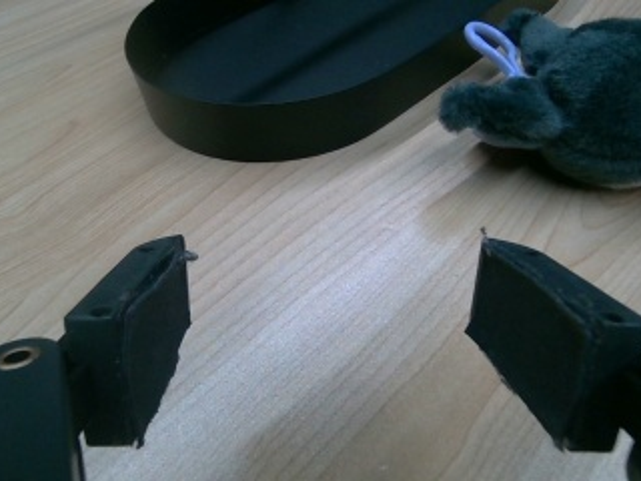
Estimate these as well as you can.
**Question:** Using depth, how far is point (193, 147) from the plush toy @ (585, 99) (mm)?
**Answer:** Best guess: 159 mm.

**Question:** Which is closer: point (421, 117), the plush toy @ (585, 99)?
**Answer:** The plush toy @ (585, 99) is closer to the camera.

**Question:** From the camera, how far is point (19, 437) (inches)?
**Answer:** I'd say 1.9 in.

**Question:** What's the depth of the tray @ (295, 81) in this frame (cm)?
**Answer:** 23.1 cm.

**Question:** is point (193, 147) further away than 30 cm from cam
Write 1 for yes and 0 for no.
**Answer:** 0

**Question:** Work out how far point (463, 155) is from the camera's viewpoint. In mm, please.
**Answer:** It's about 196 mm away.

